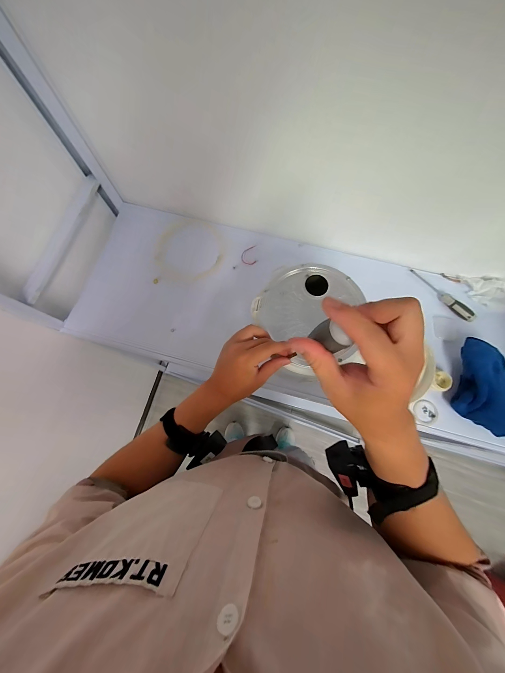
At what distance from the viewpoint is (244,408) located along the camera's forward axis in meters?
1.482

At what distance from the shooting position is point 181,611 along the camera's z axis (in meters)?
0.172

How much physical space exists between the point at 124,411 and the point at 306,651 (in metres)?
0.859

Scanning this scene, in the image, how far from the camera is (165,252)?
0.658 meters

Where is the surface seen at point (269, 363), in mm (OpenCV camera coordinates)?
(27, 43, 400)

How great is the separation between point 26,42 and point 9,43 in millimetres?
25

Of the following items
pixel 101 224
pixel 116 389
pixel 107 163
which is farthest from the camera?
pixel 116 389

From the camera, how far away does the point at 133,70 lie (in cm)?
51.0

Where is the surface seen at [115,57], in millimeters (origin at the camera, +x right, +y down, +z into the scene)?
(-263, -535, 485)

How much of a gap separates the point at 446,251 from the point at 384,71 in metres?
0.430

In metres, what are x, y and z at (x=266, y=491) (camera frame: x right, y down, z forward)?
(0.016, 0.184, 0.301)

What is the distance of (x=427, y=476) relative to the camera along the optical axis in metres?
0.257

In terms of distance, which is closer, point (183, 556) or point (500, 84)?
point (183, 556)

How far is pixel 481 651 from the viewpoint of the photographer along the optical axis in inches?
7.75

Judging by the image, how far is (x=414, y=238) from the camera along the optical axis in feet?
2.241

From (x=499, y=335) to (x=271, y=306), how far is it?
0.595m

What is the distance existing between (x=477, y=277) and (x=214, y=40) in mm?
809

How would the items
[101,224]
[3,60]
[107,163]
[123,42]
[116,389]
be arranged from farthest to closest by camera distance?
[116,389], [101,224], [107,163], [123,42], [3,60]

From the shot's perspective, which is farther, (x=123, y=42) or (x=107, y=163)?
(x=107, y=163)

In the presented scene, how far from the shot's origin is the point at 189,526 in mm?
230

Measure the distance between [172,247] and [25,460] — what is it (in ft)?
2.295

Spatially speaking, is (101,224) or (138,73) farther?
(101,224)

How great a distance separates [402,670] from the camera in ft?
0.544
